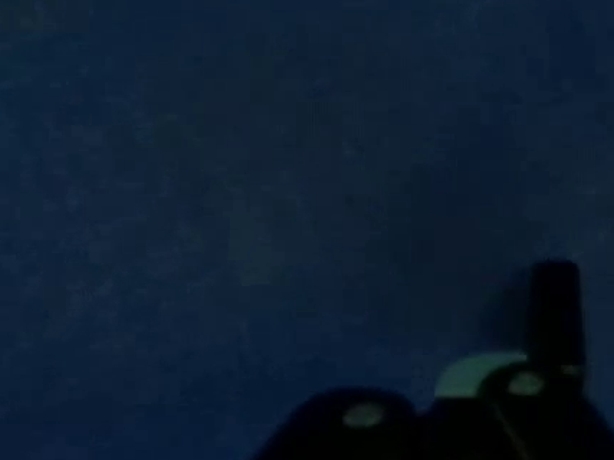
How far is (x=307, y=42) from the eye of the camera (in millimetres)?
164

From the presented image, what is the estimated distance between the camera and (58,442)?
18.3 centimetres

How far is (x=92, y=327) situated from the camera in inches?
7.03

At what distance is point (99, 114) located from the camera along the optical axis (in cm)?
17.1

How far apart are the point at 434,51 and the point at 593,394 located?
6.1cm

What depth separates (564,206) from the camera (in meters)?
0.163

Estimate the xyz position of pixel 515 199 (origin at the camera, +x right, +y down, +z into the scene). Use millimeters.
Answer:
(33, -5, 165)

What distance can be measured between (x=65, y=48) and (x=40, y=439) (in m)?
0.062

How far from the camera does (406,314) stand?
6.73 inches

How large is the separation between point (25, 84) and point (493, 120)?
0.070 metres

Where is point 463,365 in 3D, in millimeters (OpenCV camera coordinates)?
(24, 21, 161)

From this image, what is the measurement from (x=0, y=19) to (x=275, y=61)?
4.0 cm

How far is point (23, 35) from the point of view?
169 mm

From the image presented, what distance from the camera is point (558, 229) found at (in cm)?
16.4

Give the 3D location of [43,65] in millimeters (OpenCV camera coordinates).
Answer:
(-38, -25, 170)

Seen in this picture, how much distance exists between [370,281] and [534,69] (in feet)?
0.139

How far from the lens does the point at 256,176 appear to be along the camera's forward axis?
170 mm
